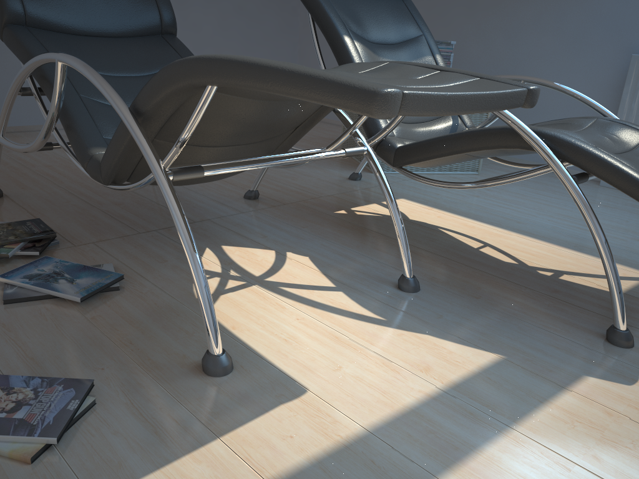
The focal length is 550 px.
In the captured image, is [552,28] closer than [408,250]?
No

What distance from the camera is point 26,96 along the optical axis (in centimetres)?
383

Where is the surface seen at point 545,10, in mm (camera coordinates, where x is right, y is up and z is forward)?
(1503, 1524, 3677)

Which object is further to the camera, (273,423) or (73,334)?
(73,334)

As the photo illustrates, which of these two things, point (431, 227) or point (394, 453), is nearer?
point (394, 453)

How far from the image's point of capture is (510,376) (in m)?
1.39

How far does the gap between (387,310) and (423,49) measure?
4.67 ft

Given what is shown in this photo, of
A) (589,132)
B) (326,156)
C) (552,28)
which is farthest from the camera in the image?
(552,28)

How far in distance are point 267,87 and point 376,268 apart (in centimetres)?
104

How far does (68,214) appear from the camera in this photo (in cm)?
230

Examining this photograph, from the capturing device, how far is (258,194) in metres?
2.70

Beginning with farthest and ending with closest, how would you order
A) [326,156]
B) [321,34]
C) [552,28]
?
[321,34], [552,28], [326,156]

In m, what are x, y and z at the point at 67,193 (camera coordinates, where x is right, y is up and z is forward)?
(-1.18, 0.22, 2.59)

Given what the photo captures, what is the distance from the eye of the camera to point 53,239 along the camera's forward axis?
1.99 m

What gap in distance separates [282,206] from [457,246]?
836 mm

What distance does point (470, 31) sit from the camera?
409cm

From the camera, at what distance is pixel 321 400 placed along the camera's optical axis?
4.08 feet

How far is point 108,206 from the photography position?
96.0 inches

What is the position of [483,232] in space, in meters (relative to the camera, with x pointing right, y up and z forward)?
(0.73, 0.03, 2.46)

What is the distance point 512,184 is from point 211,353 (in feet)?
8.50

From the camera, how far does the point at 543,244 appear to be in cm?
236

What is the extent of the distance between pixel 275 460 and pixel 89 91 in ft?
4.88

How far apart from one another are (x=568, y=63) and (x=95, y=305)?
11.0 ft
